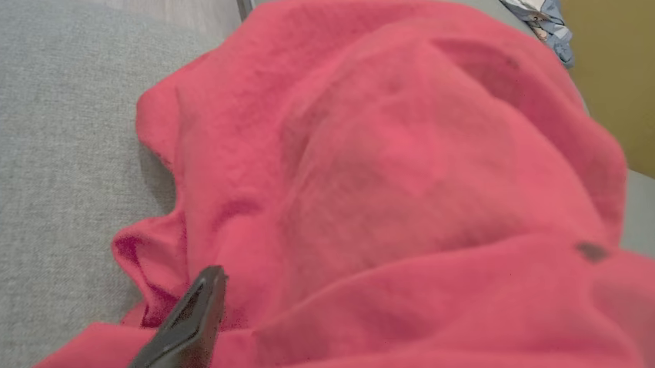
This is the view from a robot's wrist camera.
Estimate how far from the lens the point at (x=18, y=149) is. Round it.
16 centimeters
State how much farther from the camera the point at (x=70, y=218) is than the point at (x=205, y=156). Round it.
2 centimeters
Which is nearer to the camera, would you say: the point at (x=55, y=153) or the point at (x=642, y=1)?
the point at (x=55, y=153)
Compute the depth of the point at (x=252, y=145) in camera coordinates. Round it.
13 centimeters
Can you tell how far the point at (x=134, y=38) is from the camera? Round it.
25 centimeters
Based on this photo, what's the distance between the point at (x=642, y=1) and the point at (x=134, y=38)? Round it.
97 centimeters
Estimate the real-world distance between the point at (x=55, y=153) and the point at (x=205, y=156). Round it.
9 centimeters
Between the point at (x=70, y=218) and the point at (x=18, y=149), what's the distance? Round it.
4 centimeters
